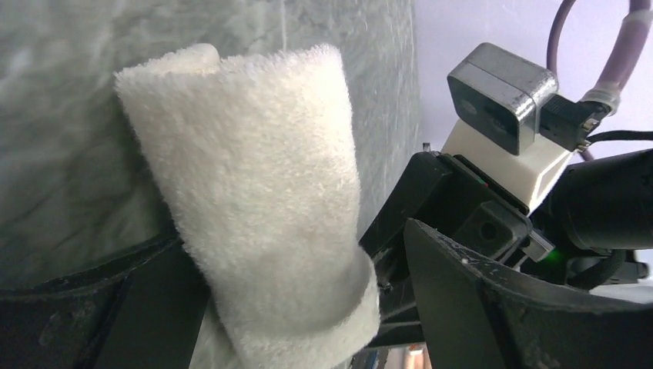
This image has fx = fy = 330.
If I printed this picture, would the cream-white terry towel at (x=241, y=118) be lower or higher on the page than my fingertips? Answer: higher
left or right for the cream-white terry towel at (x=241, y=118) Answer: left
